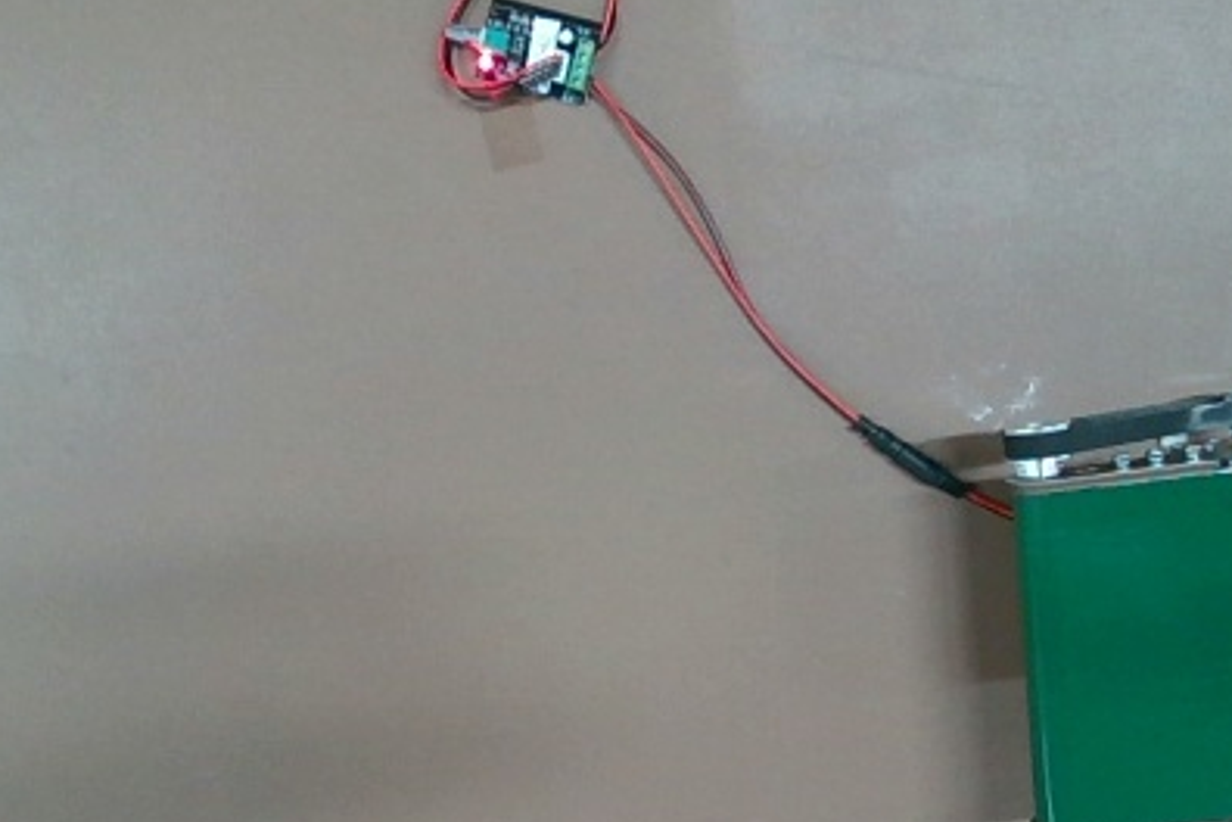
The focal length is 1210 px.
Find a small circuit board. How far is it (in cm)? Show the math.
Position in the image: (530, 35)
Edge pixels: (482, 35), (593, 65)
Span in the image = sqrt((593 - 482)^2 + (65 - 35)^2) = 115 px
Real span ≈ 4.9 cm
Depth = focal length * real span / span in the image = 1210 * 4.9 / 115 = 51.6 cm
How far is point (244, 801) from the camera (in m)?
0.593
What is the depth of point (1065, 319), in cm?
54.0
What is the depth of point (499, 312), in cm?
54.8
